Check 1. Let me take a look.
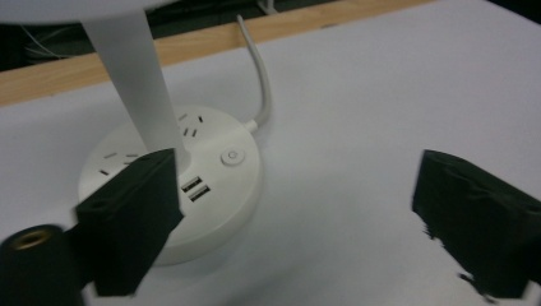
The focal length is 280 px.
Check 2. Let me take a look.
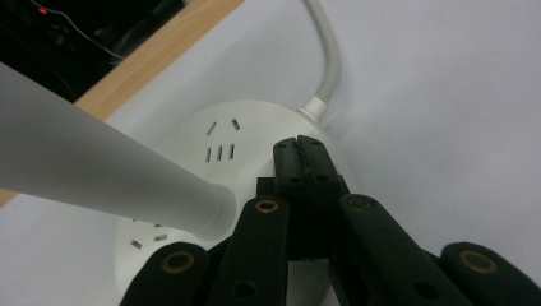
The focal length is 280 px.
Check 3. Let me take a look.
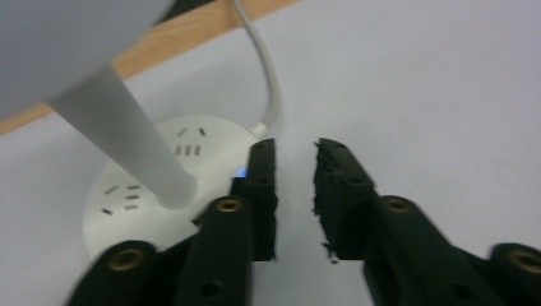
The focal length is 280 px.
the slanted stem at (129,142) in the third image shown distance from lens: 0.106 metres.
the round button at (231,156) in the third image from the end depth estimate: 0.187 metres.
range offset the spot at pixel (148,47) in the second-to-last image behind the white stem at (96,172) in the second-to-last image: 0.221 metres.
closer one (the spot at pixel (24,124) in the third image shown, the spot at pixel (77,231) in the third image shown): The spot at pixel (77,231) in the third image shown.
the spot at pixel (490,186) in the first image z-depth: 0.068 metres.
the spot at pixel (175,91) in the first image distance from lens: 0.272 metres.
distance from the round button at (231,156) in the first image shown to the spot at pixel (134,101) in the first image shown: 0.074 metres.
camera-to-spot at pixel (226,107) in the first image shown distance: 0.260 metres.
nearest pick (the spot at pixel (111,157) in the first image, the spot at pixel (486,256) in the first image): The spot at pixel (486,256) in the first image.
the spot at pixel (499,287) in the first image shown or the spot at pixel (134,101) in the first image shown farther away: The spot at pixel (134,101) in the first image shown.
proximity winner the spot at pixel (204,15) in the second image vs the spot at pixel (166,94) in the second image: The spot at pixel (166,94) in the second image.
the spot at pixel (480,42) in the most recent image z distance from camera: 0.245 metres.
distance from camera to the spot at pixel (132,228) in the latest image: 0.154 metres.
